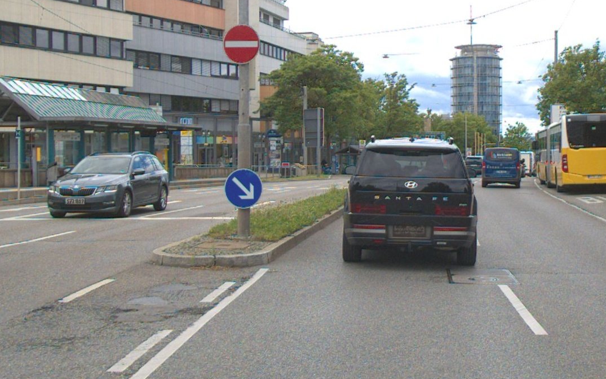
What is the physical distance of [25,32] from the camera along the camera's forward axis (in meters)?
71.1

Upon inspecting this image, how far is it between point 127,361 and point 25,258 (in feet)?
23.8

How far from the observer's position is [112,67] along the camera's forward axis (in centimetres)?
7759

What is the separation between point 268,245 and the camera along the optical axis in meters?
13.9

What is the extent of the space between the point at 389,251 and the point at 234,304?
3746mm

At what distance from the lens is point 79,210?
20941mm

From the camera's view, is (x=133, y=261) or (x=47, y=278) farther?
(x=133, y=261)

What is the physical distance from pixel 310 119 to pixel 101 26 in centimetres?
1867

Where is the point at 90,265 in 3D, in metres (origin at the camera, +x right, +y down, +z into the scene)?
(-2.83, 0.97, 12.56)

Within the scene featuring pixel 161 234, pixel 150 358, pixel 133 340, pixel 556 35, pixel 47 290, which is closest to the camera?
pixel 150 358

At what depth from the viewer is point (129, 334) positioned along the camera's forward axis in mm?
7893

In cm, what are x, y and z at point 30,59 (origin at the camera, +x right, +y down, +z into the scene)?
(-2026, -927, 6983)

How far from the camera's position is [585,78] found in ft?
175

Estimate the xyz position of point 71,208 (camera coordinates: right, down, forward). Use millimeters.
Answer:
(-5198, 403, 21194)

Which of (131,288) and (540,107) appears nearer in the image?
(131,288)

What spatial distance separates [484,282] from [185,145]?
6919cm

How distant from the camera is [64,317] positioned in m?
8.82

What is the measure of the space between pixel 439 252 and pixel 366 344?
4603mm

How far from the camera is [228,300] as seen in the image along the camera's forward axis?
9.59 metres

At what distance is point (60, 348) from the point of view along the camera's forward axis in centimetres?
750

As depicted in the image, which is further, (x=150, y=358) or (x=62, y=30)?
(x=62, y=30)

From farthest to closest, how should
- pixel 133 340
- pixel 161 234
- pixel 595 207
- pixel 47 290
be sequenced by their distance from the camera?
pixel 595 207 → pixel 161 234 → pixel 47 290 → pixel 133 340

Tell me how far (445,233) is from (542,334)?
12.4ft
